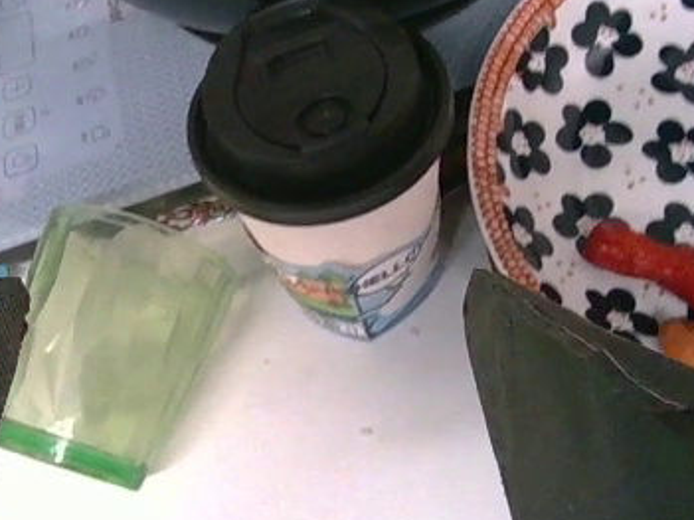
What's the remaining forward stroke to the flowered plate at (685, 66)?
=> About 14.9 centimeters
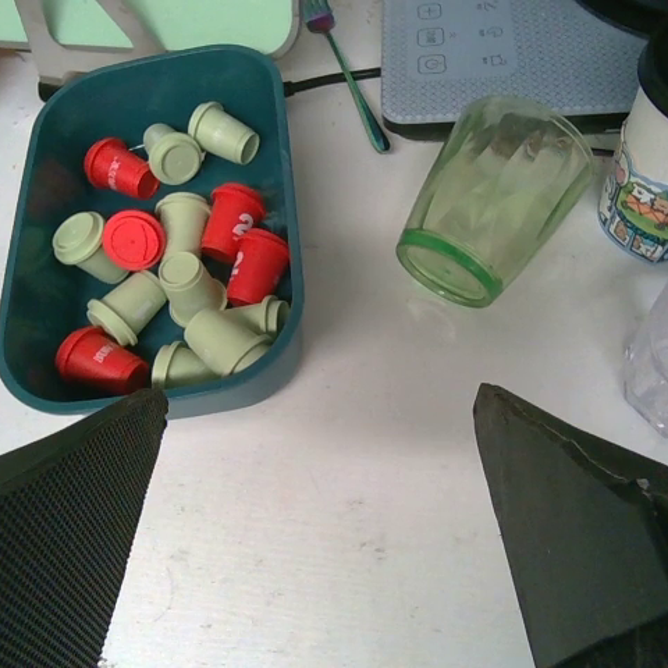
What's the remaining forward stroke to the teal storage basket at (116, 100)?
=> About 28.3 centimeters
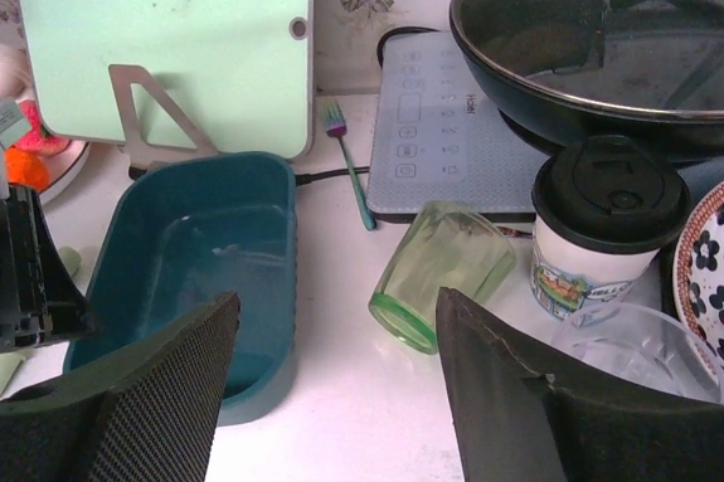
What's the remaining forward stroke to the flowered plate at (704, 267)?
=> About 11.5 centimeters
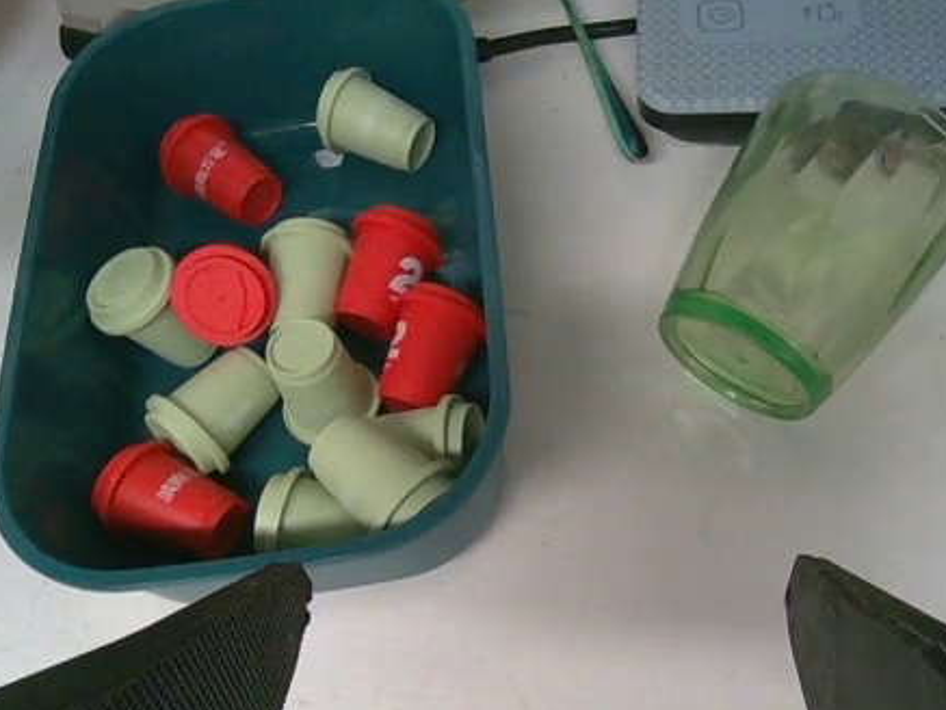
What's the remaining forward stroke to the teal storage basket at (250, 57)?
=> About 27.8 centimeters
